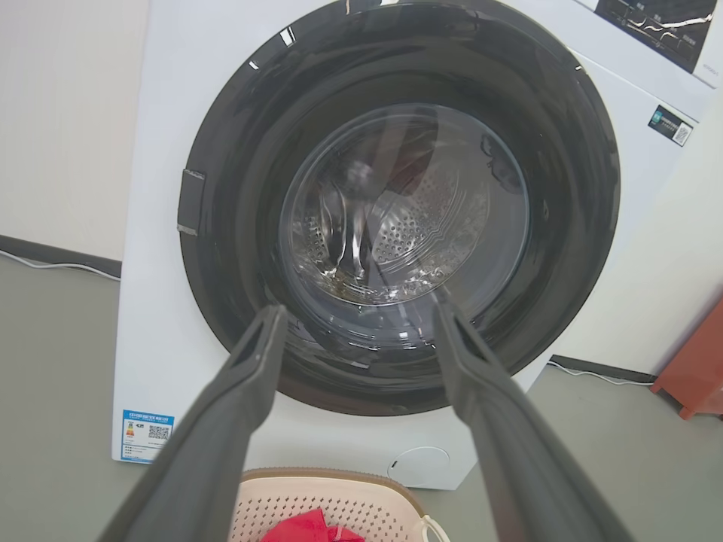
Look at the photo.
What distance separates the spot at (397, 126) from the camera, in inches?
~14.2 in
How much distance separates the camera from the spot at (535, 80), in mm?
~324 mm
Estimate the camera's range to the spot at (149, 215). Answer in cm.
~35.9 cm
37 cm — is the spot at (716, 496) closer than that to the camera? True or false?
false
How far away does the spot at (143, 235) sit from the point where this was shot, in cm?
~36.7 cm
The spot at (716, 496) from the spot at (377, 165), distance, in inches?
~44.5 in
